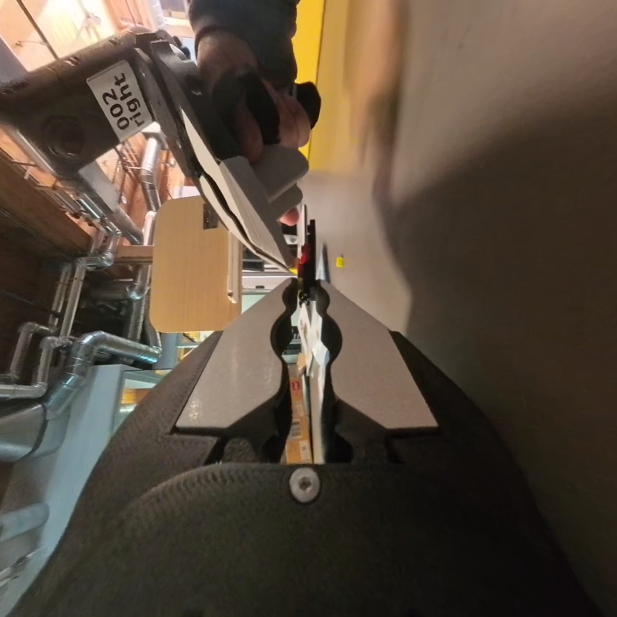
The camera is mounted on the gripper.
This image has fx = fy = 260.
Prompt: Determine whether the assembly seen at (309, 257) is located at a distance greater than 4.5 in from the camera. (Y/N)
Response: Y

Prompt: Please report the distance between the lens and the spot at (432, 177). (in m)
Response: 0.099

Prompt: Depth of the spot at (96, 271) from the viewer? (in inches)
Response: 125.2

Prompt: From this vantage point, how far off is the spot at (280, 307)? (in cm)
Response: 10.8

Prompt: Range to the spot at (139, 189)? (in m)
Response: 4.696

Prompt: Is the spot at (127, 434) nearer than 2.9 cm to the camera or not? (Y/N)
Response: N

